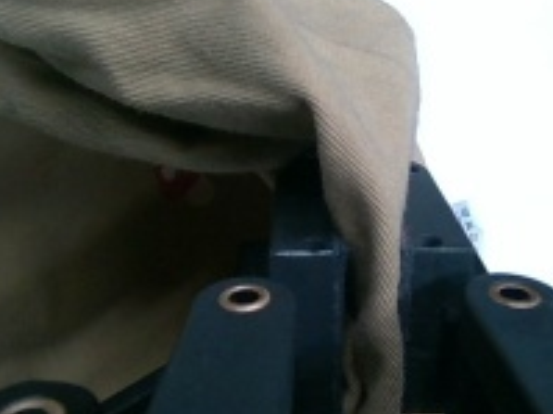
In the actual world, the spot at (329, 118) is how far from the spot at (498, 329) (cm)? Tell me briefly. The real-world distance between the spot at (329, 118) and the spot at (498, 329) is approximately 4.0 cm.
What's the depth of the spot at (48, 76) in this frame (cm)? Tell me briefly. The range from the camera to the spot at (48, 76) is 10.7 cm.
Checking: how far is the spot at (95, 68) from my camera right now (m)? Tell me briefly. From where the picture was taken, the spot at (95, 68) is about 0.098 m away.
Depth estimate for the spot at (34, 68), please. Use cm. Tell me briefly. In camera coordinates, the spot at (34, 68) has a depth of 10.7 cm.
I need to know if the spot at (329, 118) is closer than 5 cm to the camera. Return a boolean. false
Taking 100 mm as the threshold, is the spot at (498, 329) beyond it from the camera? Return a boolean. false
